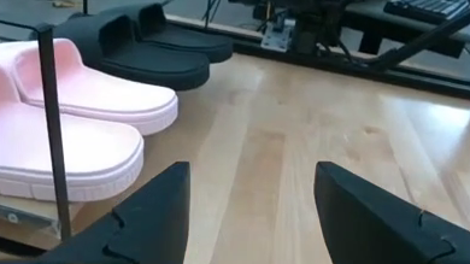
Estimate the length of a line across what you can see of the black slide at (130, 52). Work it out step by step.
True span ≈ 17.7 cm
Edge pixels: (67, 21), (197, 86)
Apparent span = √((197 - 67)² + (86 - 21)²) = 145 px
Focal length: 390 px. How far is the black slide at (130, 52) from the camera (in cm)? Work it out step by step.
Depth = focal length · true span / apparent span = 390 · 17.7 / 145 = 47.6 cm
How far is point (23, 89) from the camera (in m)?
0.342
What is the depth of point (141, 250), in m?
0.061
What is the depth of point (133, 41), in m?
0.518
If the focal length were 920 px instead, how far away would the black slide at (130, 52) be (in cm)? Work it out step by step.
Depth = focal length · true span / apparent span = 920 · 17.7 / 145 = 112.3 cm
